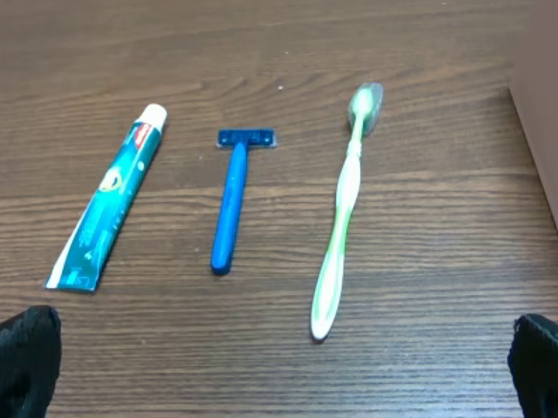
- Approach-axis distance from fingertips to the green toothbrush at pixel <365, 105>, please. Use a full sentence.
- For the fingertips to be even with the green toothbrush at pixel <365, 105>, the arm must advance 9.4 in.
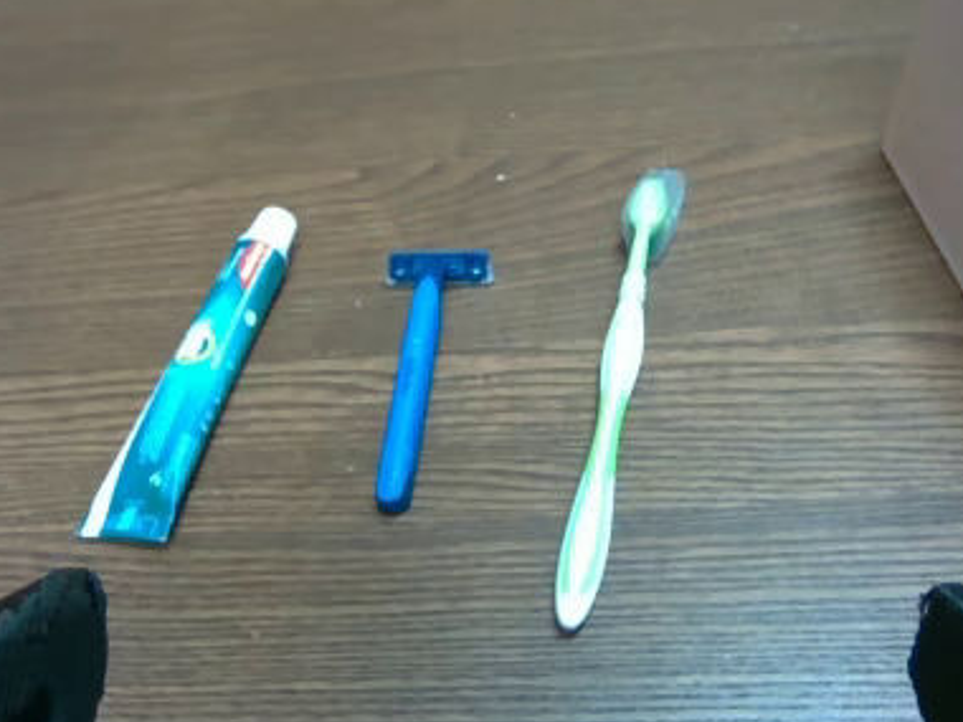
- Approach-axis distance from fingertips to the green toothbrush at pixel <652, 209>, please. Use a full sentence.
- For the fingertips to be even with the green toothbrush at pixel <652, 209>, the arm must advance 9.4 in.
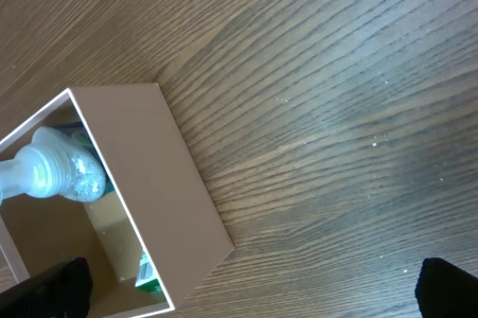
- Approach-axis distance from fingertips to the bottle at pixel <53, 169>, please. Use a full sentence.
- For the fingertips to be even with the bottle at pixel <53, 169>, the arm must advance 6.1 in.
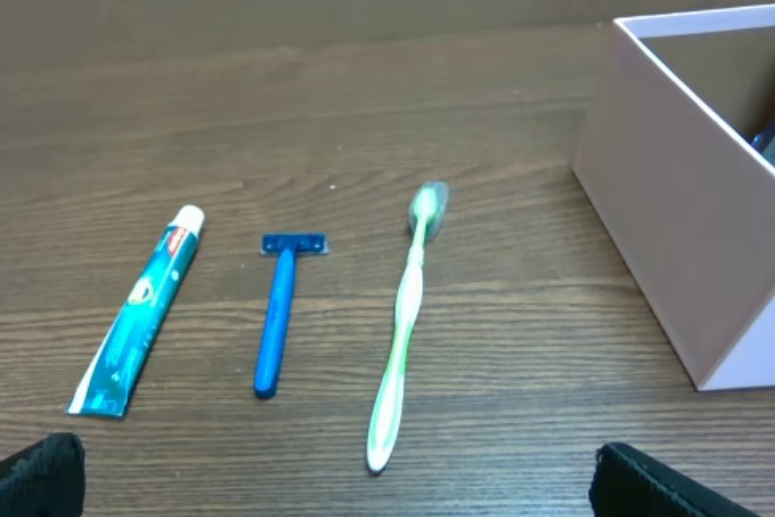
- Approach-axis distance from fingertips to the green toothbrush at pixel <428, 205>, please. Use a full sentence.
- For the fingertips to be even with the green toothbrush at pixel <428, 205>, the arm must advance 9.5 in.
